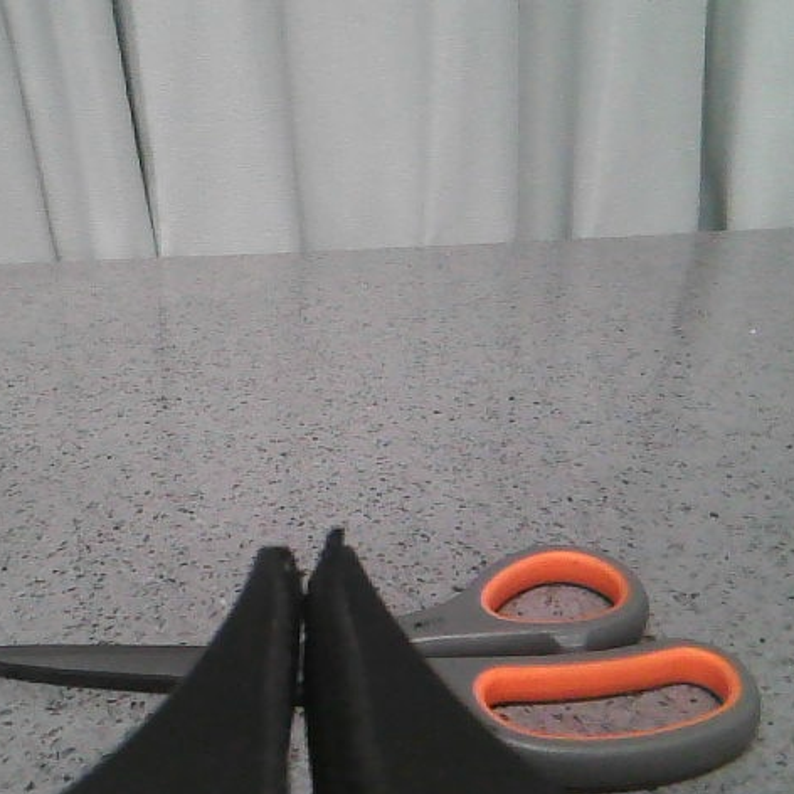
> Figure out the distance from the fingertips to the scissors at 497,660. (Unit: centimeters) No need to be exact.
11 cm
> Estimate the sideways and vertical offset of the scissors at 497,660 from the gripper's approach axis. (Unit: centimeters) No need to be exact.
5 cm to the right / 7 cm down
